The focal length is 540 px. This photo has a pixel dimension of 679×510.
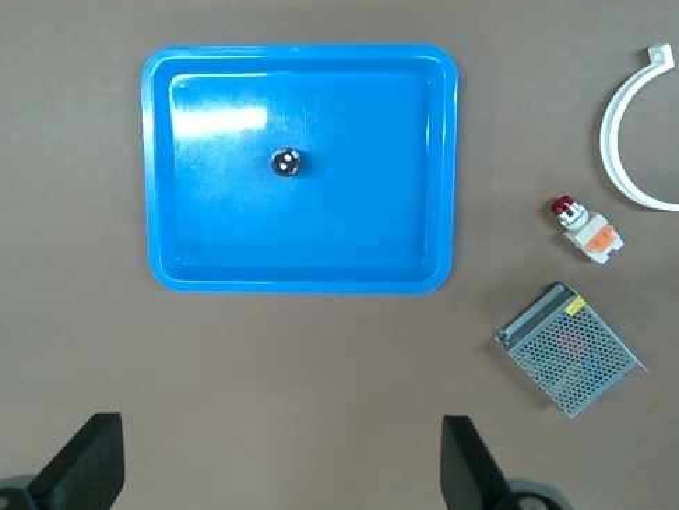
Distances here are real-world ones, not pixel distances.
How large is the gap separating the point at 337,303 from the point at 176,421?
24.6 centimetres

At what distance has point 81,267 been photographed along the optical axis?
0.620 meters

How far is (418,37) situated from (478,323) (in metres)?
0.328

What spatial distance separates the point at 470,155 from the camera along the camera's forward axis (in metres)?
0.602

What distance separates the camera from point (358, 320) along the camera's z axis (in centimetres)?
63.5

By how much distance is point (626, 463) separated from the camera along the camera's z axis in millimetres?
670

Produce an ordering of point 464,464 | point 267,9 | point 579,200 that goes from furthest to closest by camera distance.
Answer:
point 579,200, point 267,9, point 464,464

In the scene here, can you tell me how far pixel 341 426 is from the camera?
658mm

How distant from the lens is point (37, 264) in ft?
2.030

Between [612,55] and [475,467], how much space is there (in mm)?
591

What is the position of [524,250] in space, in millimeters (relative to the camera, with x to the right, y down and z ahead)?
(209, -5, 622)

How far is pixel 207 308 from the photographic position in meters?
0.630

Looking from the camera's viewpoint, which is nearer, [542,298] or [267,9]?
[267,9]

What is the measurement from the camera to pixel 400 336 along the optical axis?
2.094ft

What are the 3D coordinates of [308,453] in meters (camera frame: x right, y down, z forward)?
(-0.039, 0.242, 0.665)

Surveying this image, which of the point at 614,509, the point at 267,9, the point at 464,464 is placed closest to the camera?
the point at 464,464

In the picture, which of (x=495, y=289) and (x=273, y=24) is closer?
(x=273, y=24)

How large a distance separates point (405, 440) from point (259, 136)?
40.0 cm

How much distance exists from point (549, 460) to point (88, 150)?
25.77 inches

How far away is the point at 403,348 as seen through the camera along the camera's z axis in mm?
641

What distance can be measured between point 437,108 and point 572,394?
34.9cm

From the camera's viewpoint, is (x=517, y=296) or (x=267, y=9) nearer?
(x=267, y=9)

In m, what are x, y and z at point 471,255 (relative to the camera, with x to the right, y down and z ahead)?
(0.149, 0.000, 0.622)
